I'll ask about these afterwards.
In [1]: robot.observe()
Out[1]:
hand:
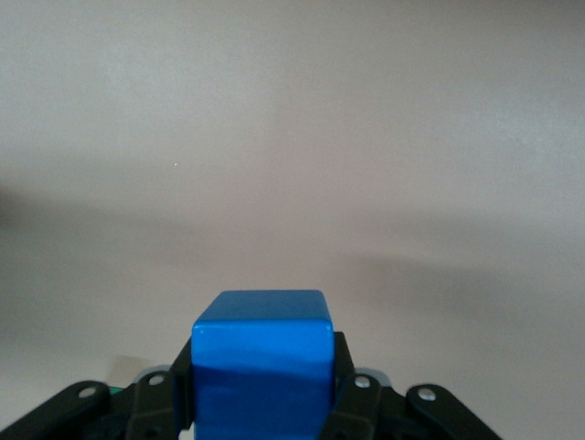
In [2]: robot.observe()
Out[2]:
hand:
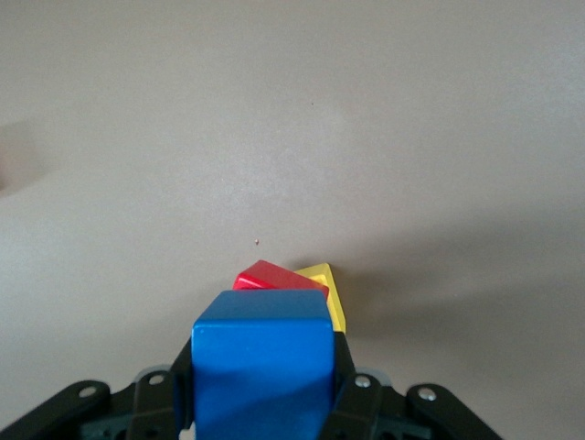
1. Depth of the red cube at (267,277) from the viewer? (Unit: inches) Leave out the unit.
7.9
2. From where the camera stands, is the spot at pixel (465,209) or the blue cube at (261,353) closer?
blue cube at (261,353)
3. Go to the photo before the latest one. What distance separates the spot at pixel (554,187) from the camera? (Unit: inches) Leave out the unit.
15.5
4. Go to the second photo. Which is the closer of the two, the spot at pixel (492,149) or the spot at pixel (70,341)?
spot at pixel (492,149)
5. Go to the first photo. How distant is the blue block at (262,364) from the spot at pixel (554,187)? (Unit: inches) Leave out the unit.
16.4
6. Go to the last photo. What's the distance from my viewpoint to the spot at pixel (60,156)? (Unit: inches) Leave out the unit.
12.0
